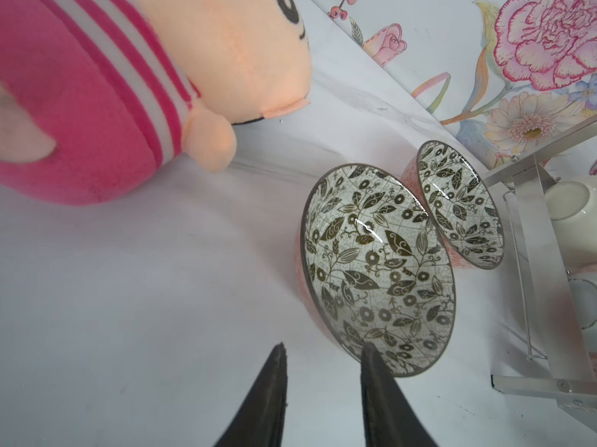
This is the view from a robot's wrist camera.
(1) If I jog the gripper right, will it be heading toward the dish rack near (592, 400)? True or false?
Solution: true
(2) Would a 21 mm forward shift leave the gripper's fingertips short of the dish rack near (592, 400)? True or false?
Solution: true
